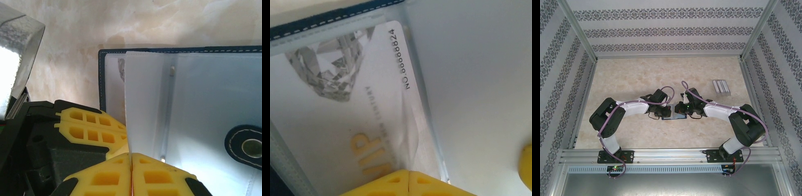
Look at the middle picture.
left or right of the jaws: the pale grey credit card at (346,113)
left
